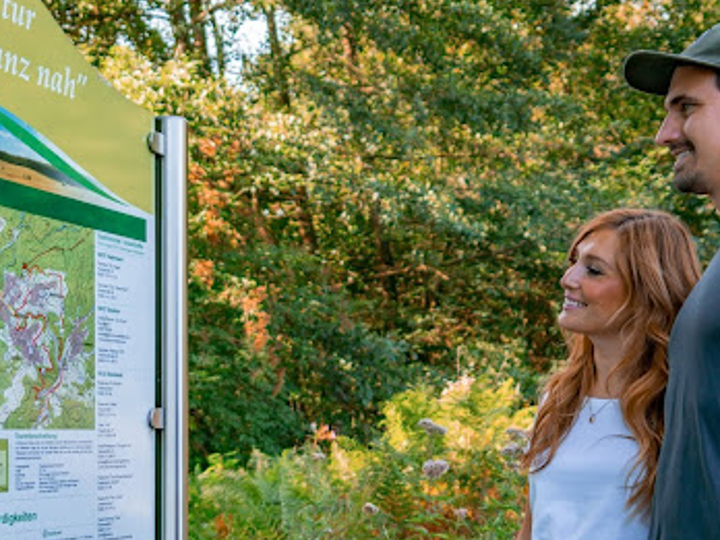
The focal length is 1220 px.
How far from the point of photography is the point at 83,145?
9.11 feet

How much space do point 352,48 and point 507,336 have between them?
4757 mm

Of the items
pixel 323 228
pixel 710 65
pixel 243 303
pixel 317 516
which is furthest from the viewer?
pixel 323 228

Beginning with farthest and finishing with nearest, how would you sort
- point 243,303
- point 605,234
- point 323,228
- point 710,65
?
point 323,228
point 243,303
point 605,234
point 710,65

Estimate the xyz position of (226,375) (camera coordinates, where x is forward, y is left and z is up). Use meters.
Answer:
(13.01, 1.42, -1.13)

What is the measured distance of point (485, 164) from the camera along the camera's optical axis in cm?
1548

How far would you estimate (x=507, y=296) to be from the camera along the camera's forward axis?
17.2 meters

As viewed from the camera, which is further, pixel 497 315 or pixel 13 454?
pixel 497 315

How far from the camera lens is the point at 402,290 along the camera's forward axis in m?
17.7

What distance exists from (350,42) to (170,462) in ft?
39.3

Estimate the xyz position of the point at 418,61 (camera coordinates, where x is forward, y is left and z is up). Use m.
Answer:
(14.74, -0.70, 2.49)

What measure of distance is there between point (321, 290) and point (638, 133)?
7.73 meters

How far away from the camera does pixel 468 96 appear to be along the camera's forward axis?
14.9m

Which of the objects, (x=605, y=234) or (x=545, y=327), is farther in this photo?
(x=545, y=327)

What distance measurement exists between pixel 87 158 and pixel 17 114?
257 millimetres

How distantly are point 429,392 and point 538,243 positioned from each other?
14.0ft

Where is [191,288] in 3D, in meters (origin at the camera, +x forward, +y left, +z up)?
(13.07, 1.80, -0.20)

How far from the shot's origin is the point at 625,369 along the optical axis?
2.84 metres

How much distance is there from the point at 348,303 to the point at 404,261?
9.99 feet

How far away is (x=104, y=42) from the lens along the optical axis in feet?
55.1

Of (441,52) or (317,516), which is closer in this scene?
(317,516)

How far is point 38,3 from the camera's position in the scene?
2.67 metres

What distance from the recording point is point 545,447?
2935 mm
